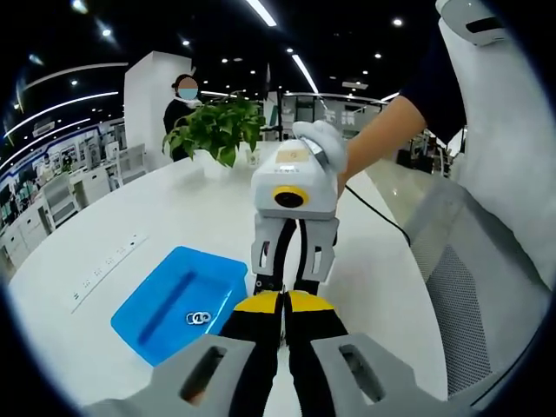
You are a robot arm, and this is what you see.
Estimate how far from the lens the surface at 355,271 is.
A) 66 millimeters
B) 168 millimeters
C) 268 millimeters
D) 105 millimeters
C) 268 millimeters
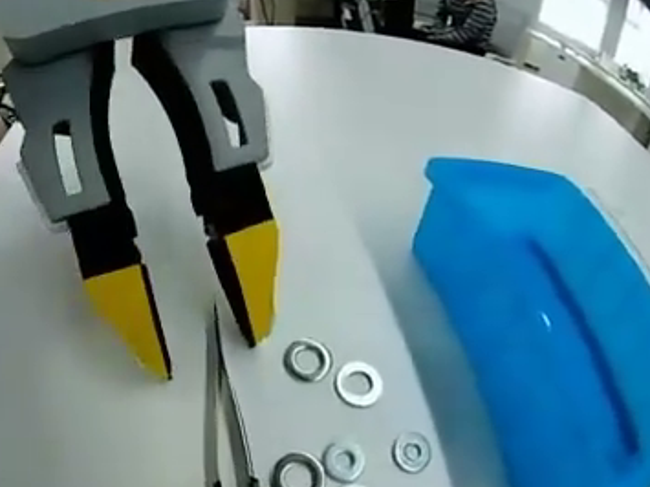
Estimate how far from the lens the surface at 319,251 is.
A) 196 millimeters
B) 431 millimeters
C) 948 millimeters
A) 196 millimeters
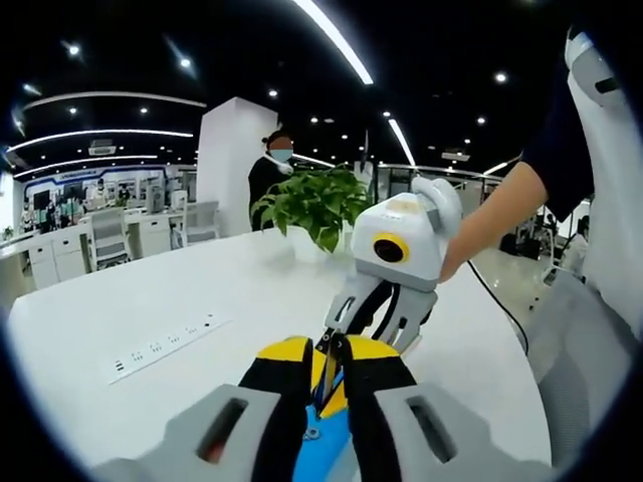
Estimate how far from the lens the potted plant at 312,206 is.
A) 616 millimeters
B) 951 millimeters
A) 616 millimeters
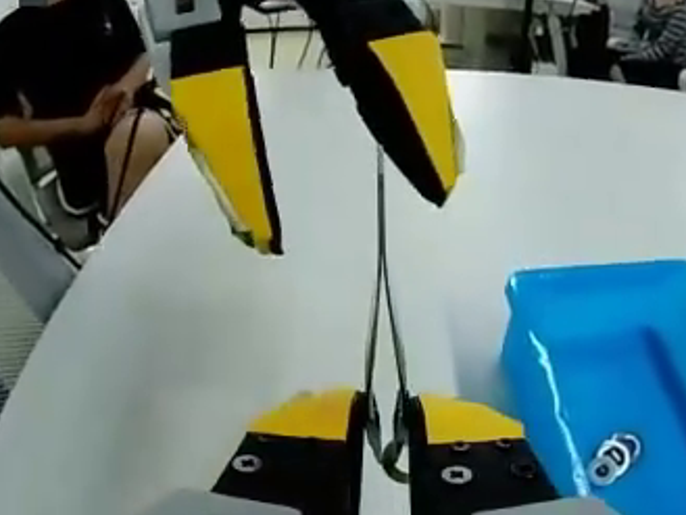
Estimate how far from the lens the surface at 530,38 is.
A) 6766 millimeters
B) 1873 millimeters
C) 4410 millimeters
D) 2874 millimeters
B) 1873 millimeters
